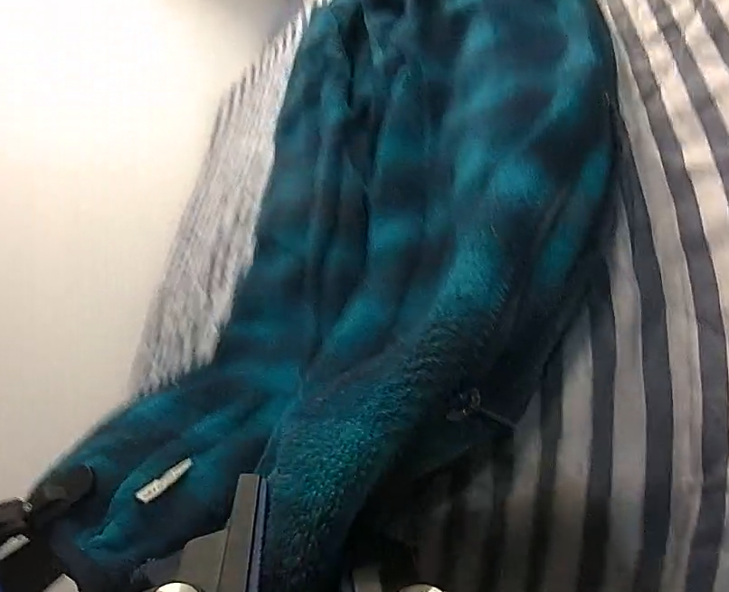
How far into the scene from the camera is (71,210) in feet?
1.960

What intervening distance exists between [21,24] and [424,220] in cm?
67.7

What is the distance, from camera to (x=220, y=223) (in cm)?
55.6

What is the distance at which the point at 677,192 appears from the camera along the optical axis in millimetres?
176

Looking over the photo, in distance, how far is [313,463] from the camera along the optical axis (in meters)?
0.112

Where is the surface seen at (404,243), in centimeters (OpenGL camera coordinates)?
(1.8, 2.3, -24.5)

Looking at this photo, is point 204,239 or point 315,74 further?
point 204,239

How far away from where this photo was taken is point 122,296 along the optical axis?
621mm

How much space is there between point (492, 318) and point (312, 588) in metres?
0.089

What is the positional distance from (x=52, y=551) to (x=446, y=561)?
170 mm

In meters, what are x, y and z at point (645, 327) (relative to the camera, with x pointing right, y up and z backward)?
(0.097, -0.009, -0.172)

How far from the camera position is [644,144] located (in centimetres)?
19.5

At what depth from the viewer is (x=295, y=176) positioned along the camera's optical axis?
36.1 centimetres

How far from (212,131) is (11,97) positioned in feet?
0.959

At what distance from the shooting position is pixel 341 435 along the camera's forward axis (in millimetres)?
118

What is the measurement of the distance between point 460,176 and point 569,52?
77 millimetres

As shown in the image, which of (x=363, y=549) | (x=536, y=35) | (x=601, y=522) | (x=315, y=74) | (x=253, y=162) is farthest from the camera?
(x=253, y=162)

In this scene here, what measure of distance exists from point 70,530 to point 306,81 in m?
0.341

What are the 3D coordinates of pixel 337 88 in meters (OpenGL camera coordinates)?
(-0.015, 0.139, -0.352)

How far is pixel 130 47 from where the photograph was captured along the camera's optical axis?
2.259 feet

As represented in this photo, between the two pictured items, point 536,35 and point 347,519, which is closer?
point 347,519

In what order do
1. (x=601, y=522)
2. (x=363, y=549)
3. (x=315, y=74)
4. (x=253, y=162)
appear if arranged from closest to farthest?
(x=363, y=549) < (x=601, y=522) < (x=315, y=74) < (x=253, y=162)

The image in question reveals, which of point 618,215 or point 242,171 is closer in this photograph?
point 618,215
